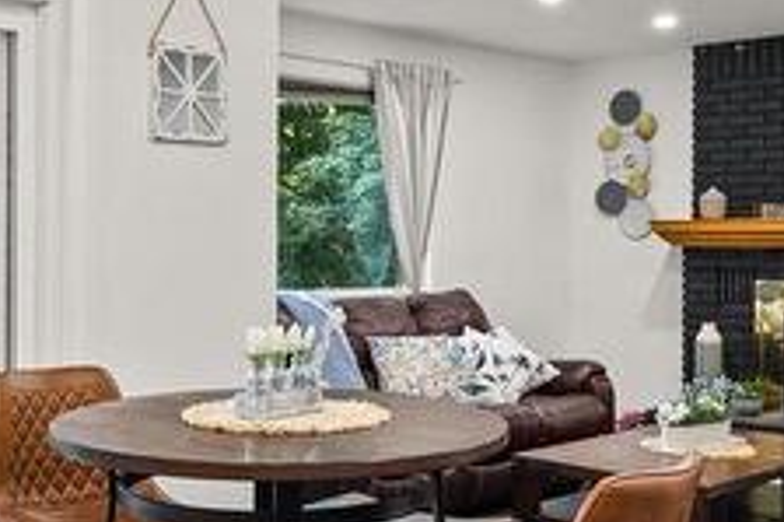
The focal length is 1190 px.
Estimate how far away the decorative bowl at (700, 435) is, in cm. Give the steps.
Opposite edges: (658, 442), (732, 436)
Actual size ≈ 28.4 cm
Apparent size = √((732 - 658)² + (442 - 436)²) = 74 px
Depth = focal length × actual size / apparent size = 1190 × 28.4 / 74 = 456.7 cm
